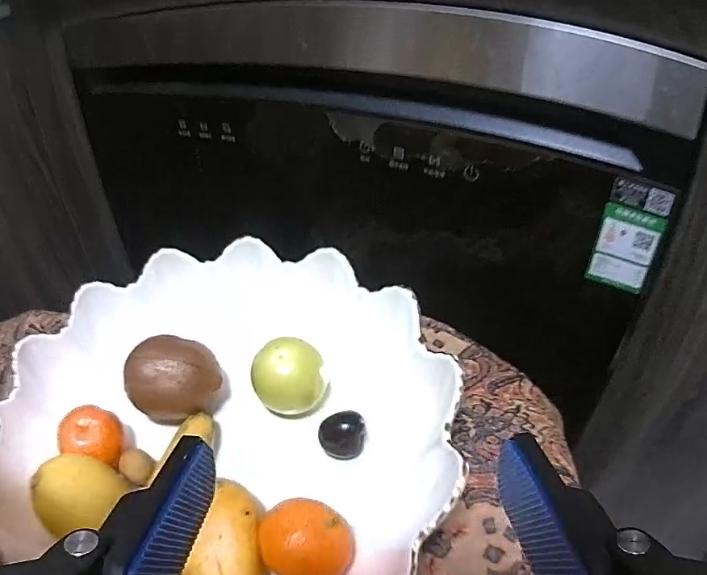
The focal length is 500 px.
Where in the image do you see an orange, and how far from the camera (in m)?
(306, 541), 0.209 m

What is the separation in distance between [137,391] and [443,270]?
0.832ft

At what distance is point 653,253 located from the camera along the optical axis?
0.994 ft

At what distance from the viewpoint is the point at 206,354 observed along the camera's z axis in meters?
0.302

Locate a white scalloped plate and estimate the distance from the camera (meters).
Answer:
(268, 258), 0.344 meters

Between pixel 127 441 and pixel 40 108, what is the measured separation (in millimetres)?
429

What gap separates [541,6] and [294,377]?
26.8 centimetres

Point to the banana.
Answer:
(195,428)

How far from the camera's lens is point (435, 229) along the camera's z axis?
38.5cm

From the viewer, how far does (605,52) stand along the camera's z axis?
242 mm

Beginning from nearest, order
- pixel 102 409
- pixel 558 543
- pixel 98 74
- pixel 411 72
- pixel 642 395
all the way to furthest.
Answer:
1. pixel 558 543
2. pixel 102 409
3. pixel 411 72
4. pixel 642 395
5. pixel 98 74

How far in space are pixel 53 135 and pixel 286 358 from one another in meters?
0.457

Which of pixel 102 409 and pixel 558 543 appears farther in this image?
pixel 102 409

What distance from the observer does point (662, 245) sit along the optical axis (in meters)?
0.296

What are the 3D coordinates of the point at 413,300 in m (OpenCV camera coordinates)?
(0.035, 0.008, 0.291)

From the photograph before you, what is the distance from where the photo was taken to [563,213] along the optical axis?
0.323 meters

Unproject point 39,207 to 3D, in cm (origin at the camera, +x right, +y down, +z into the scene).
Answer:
(-38.9, -10.4, 52.7)

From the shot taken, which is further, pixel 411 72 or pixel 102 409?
pixel 411 72

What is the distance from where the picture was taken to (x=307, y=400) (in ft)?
0.968

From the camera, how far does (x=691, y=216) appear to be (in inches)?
10.81
